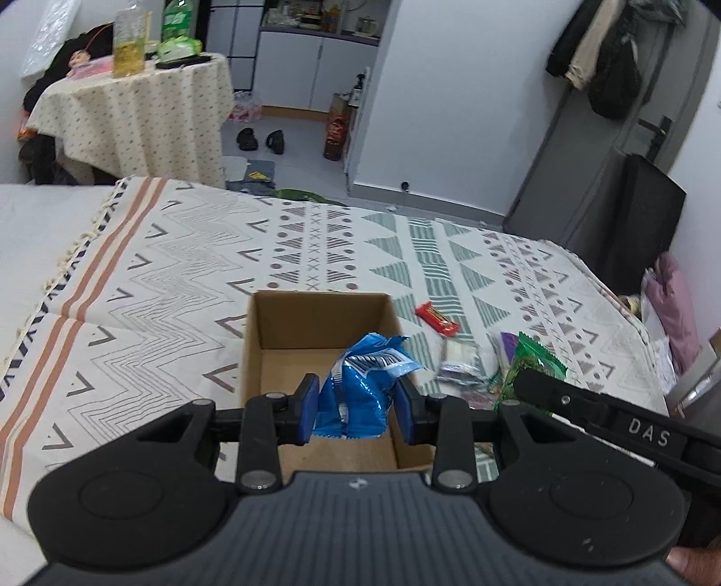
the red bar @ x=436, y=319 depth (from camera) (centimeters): 50
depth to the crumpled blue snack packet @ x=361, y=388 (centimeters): 13
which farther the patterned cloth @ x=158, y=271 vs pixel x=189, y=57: pixel x=189, y=57
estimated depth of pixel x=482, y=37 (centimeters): 107
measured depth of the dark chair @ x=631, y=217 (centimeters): 65
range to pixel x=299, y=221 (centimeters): 63
